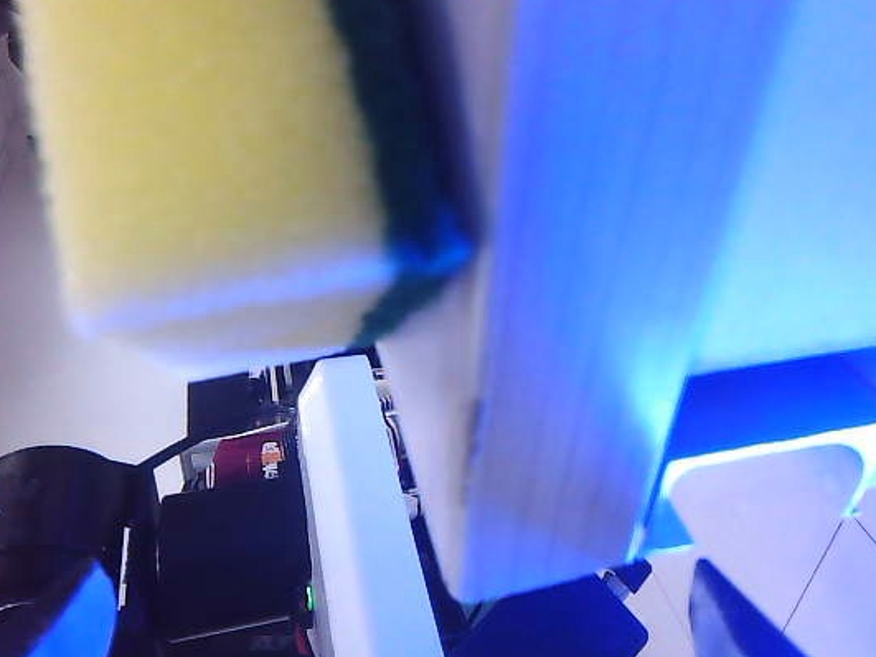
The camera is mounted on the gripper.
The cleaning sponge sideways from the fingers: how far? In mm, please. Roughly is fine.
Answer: left 12
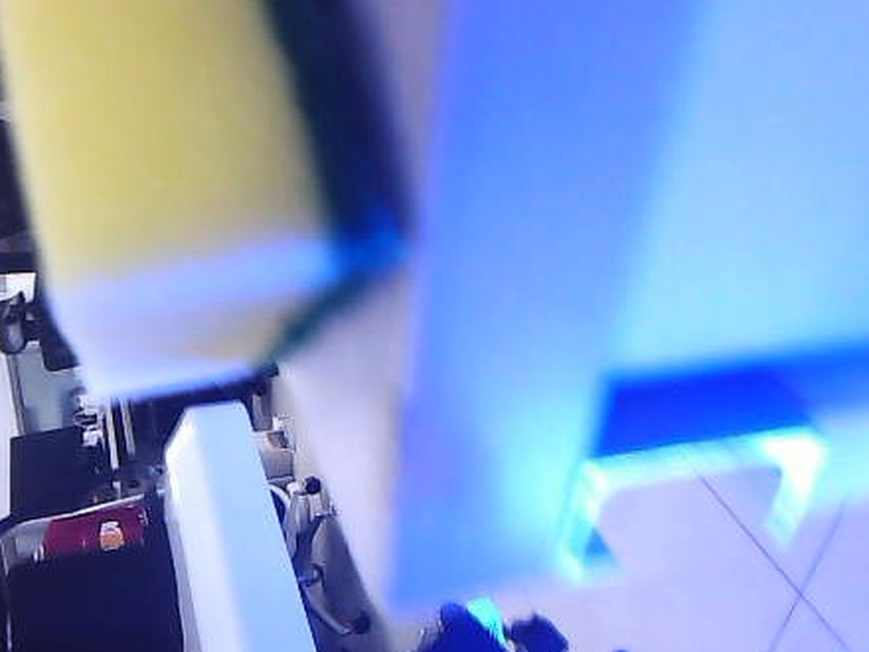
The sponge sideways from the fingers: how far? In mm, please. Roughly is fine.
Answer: left 9
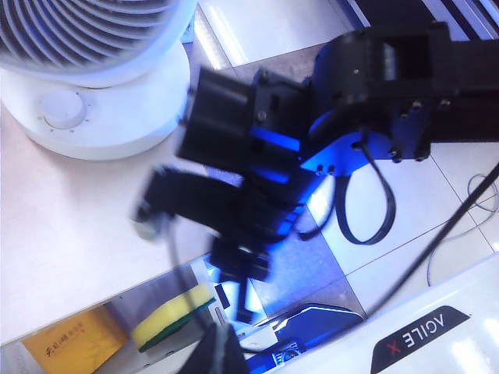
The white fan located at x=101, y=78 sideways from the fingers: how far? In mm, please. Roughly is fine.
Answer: left 117
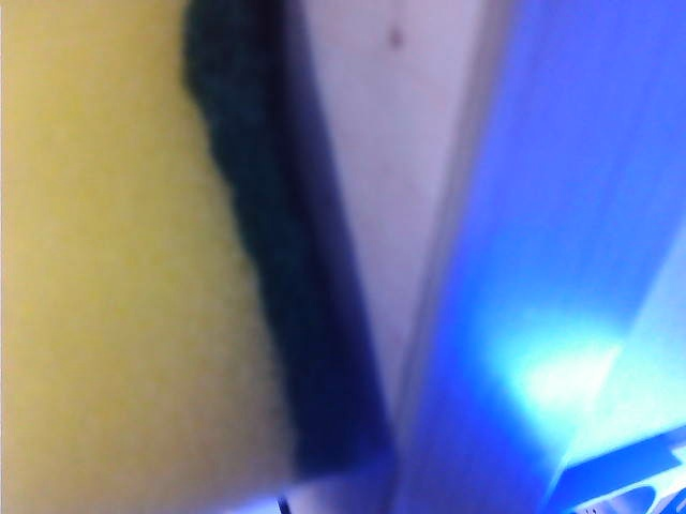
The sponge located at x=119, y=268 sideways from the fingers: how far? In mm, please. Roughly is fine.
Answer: left 35
